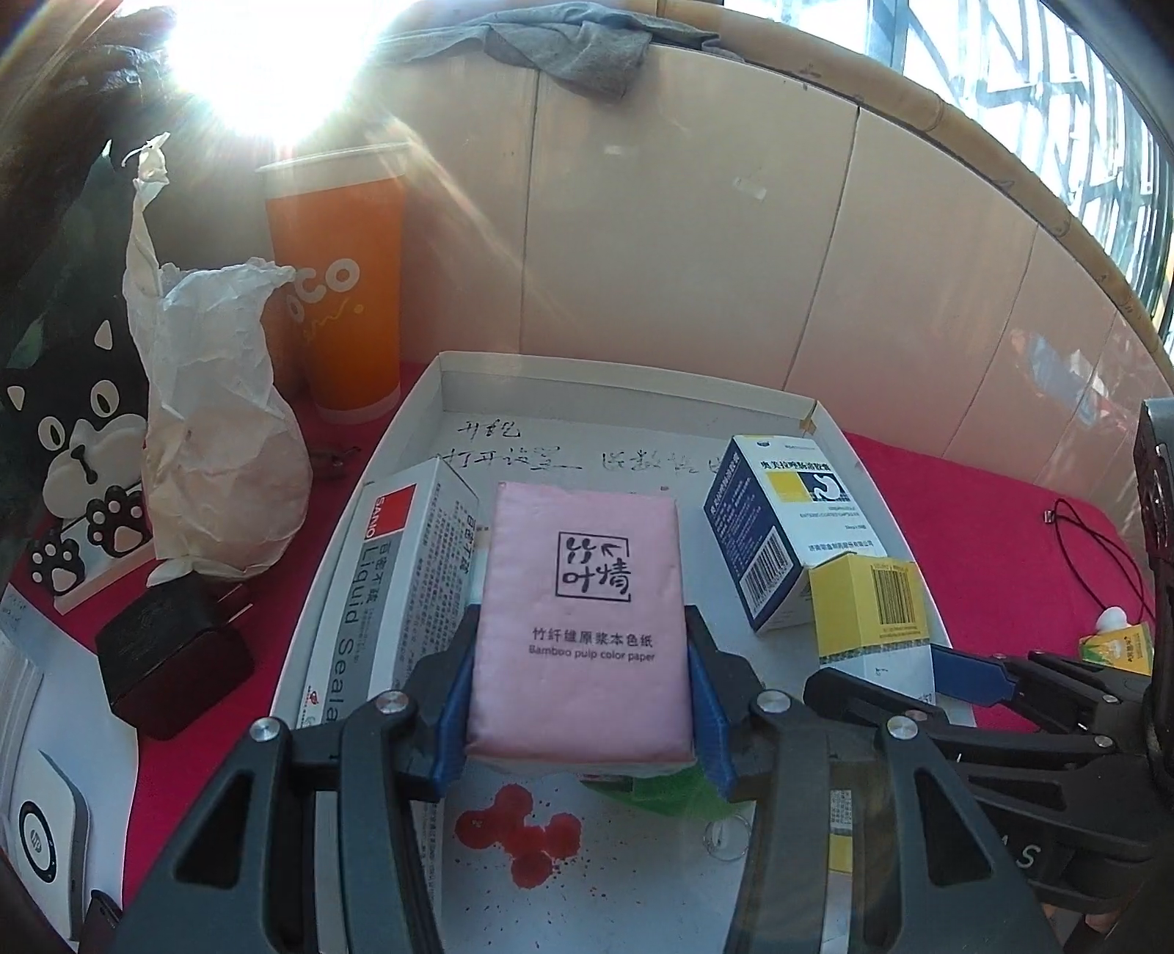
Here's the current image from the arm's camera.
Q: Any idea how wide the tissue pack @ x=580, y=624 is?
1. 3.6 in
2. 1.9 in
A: 2. 1.9 in
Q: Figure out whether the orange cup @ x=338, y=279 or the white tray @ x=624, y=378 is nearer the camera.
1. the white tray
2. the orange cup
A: 2. the orange cup
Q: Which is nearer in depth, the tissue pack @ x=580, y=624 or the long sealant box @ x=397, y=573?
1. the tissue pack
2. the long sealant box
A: 1. the tissue pack
